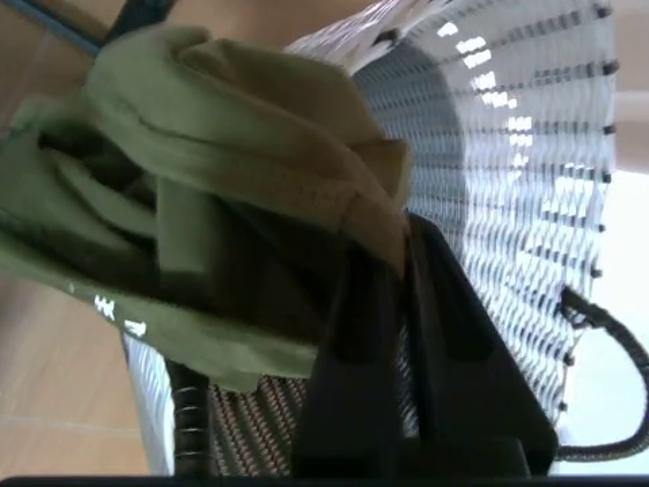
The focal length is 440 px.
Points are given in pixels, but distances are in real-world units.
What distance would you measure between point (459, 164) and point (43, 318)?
0.537 m

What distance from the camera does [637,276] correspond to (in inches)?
25.30

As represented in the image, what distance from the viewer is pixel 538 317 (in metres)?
0.368

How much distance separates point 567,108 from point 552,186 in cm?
6.3

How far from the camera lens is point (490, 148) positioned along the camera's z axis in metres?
0.396

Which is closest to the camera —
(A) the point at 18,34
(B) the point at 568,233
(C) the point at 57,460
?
(B) the point at 568,233

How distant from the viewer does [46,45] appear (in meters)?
0.496

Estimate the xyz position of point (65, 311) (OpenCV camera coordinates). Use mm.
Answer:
(-329, 87, 590)

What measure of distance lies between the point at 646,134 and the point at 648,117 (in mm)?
44

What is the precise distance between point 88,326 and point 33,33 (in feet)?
1.158

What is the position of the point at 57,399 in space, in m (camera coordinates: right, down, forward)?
(-0.362, 0.213, 0.629)

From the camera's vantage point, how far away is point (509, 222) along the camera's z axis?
1.283 ft

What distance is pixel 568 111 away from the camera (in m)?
0.323

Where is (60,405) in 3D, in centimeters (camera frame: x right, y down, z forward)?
(-36.1, 22.2, 63.4)

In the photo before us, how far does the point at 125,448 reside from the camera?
2.296 ft

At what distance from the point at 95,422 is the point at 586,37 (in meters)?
0.751

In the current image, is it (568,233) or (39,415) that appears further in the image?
(39,415)

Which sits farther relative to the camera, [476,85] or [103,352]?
[103,352]

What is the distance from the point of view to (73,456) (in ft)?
2.184

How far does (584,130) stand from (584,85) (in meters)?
0.034

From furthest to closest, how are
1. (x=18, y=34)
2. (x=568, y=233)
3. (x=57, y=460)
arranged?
1. (x=57, y=460)
2. (x=18, y=34)
3. (x=568, y=233)

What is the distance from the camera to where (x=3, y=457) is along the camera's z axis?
24.44 inches
